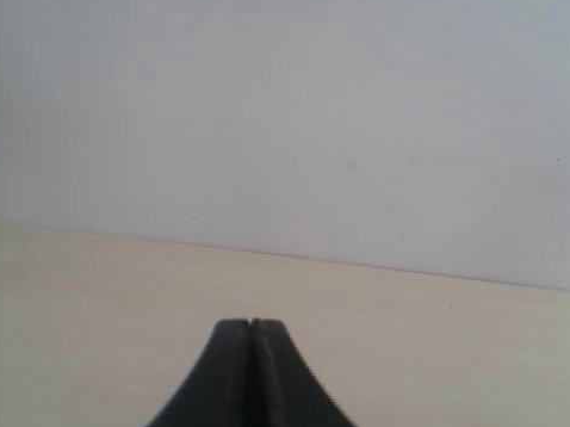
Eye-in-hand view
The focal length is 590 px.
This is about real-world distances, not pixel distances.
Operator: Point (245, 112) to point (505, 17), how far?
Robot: roughly 27.6 centimetres
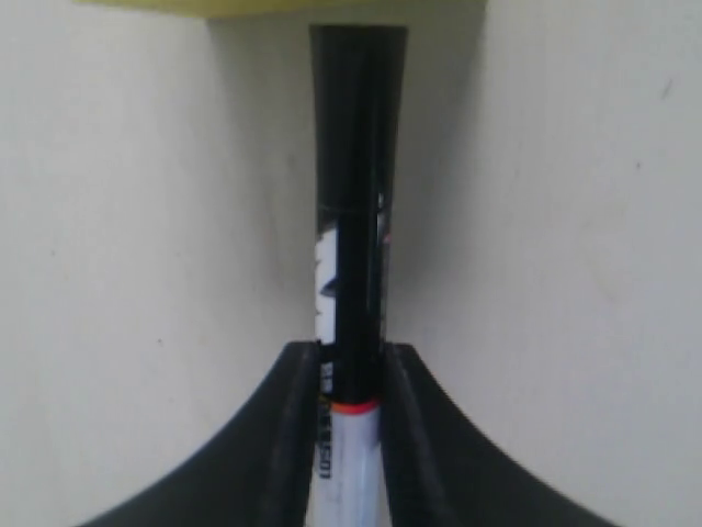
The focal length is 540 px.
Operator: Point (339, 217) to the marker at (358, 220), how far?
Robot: roughly 0.3 centimetres
